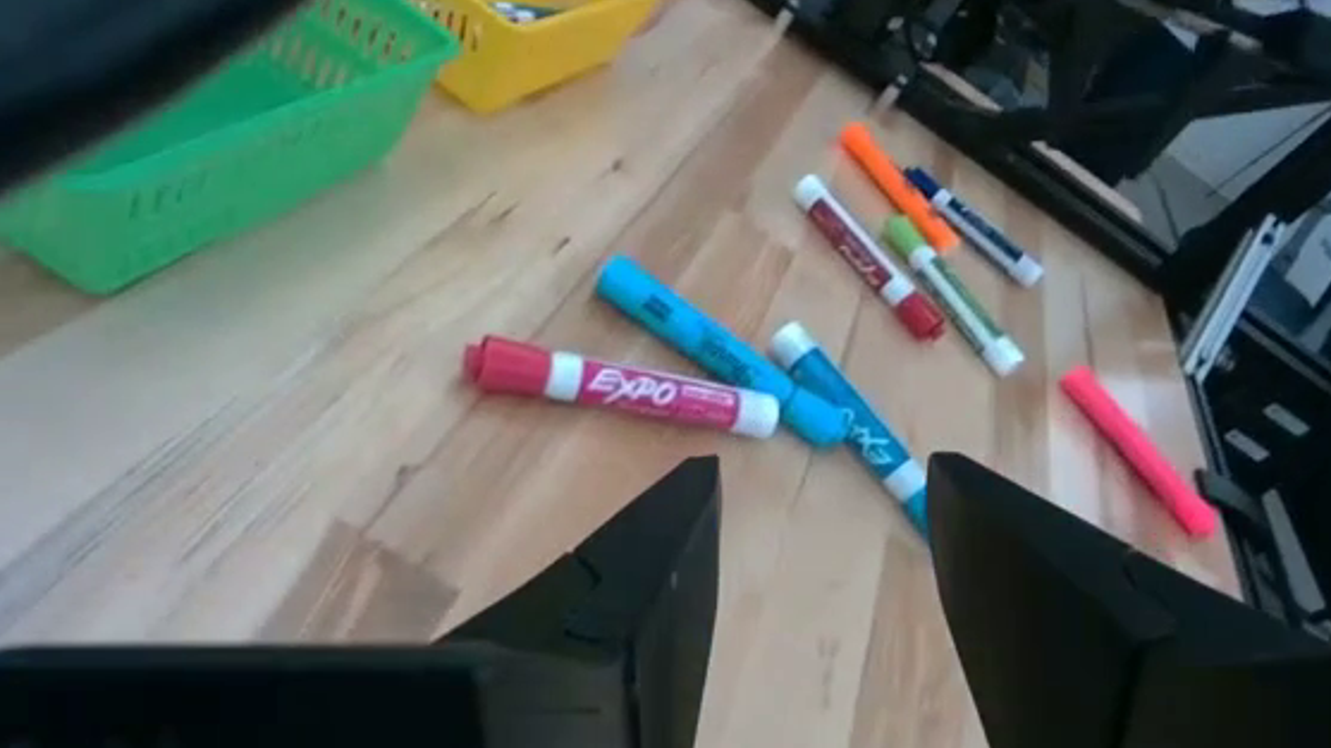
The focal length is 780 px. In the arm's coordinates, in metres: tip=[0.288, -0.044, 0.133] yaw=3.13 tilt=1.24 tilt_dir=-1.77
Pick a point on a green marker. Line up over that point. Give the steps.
Green marker: at (990, 342)
Spot straight below the gripper: below the picture
Error right in the picture ≈ 0.204 m
Error up in the picture ≈ 0.273 m
Picture right, in the arm's axes = (cos(yaw), sin(yaw)) = (cos(3.13), sin(3.13)) = (-1.000, 0.012)
Picture up, in the arm's axes = (-sin(yaw), cos(yaw)) = (-0.012, -1.000)
Move = error right * picture right + error up * picture up = 0.204 * (-1.000, 0.012) + 0.273 * (-0.012, -1.000) = (-0.207, -0.271) m
Target = tip + move = (0.288, -0.044) + (-0.207, -0.271) = (0.081, -0.315) m
Distance to move = sqrt((-0.207)^2 + (-0.271)^2) = 0.341 m
Lined up before the move (within 0.02 m)? 0.341 >= 0.02, so no
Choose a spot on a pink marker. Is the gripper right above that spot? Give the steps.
Pink marker: at (512, 366)
Spot straight below the gripper: below the picture
Error right in the picture ≈ -0.041 m
Error up in the picture ≈ 0.127 m
Picture right, in the arm's axes = (cos(yaw), sin(yaw)) = (cos(3.13), sin(3.13)) = (-1.000, 0.012)
Picture up, in the arm's axes = (-sin(yaw), cos(yaw)) = (-0.012, -1.000)
Move = error right * picture right + error up * picture up = -0.041 * (-1.000, 0.012) + 0.127 * (-0.012, -1.000) = (0.039, -0.127) m
Target = tip + move = (0.288, -0.044) + (0.039, -0.127) = (0.327, -0.171) m
Distance to move = sqrt(0.039^2 + (-0.127)^2) = 0.133 m
Lined up (within 0.02 m)? 0.133 >= 0.02, so no
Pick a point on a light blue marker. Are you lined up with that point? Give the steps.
Light blue marker: at (698, 338)
Spot straight below the gripper: below the picture
Error right in the picture ≈ 0.024 m
Error up in the picture ≈ 0.177 m
Picture right, in the arm's axes = (cos(yaw), sin(yaw)) = (cos(3.13), sin(3.13)) = (-1.000, 0.012)
Picture up, in the arm's axes = (-sin(yaw), cos(yaw)) = (-0.012, -1.000)
Move = error right * picture right + error up * picture up = 0.024 * (-1.000, 0.012) + 0.177 * (-0.012, -1.000) = (-0.026, -0.177) m
Target = tip + move = (0.288, -0.044) + (-0.026, -0.177) = (0.262, -0.221) m
Distance to move = sqrt((-0.026)^2 + (-0.177)^2) = 0.179 m
Lined up (within 0.02 m)? 0.179 >= 0.02, so no
